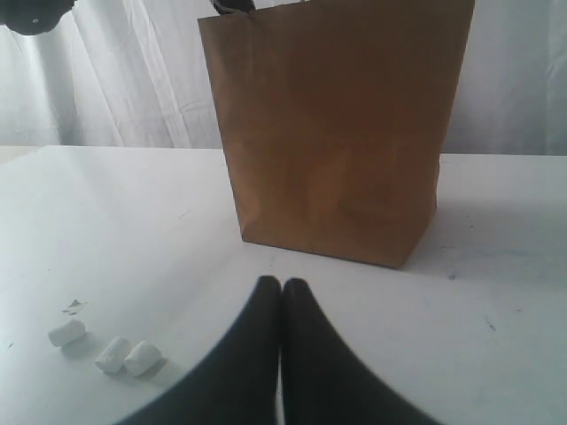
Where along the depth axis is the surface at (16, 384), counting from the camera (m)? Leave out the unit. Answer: 0.420
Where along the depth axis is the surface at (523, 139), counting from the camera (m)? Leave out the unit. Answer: 0.752
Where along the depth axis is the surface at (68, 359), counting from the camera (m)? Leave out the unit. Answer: 0.438
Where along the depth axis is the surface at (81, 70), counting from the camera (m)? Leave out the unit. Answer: 1.256
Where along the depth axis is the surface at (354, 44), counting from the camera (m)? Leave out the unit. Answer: 0.387
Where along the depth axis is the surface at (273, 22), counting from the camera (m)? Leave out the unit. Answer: 0.416
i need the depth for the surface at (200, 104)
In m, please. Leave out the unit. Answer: 1.078
